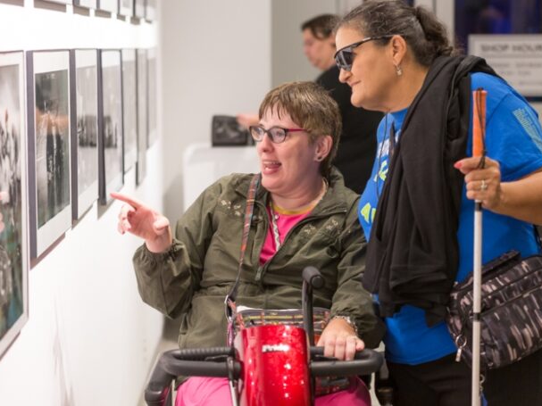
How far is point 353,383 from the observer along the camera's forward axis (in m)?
2.78

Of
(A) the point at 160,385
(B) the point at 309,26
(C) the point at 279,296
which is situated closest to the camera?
(A) the point at 160,385

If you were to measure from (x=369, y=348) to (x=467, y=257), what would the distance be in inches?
18.1

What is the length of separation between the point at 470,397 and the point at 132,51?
8.05 feet

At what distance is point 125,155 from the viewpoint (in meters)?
4.13

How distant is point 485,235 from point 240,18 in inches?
179

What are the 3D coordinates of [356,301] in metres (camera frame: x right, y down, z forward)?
(0.22, 0.26, 2.77)

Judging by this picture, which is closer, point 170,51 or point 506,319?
point 506,319

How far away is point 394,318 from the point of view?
2.62 metres

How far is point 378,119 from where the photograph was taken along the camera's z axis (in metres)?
5.46

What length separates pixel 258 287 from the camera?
297 centimetres

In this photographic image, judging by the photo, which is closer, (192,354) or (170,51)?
(192,354)

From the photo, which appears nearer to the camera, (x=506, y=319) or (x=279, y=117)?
(x=506, y=319)

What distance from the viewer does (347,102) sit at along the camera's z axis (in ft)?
17.8

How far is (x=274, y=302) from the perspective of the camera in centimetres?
294

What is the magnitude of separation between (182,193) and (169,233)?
13.6 feet

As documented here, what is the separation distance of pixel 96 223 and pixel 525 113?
155cm

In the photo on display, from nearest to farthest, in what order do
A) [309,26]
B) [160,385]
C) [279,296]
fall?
[160,385] → [279,296] → [309,26]

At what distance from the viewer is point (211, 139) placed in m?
6.67

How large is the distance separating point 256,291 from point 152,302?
0.29 meters

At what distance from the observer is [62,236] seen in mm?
2721

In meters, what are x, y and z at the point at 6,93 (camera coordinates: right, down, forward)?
(-0.50, -0.21, 2.00)

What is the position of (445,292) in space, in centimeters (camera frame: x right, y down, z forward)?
(40, 20, 241)
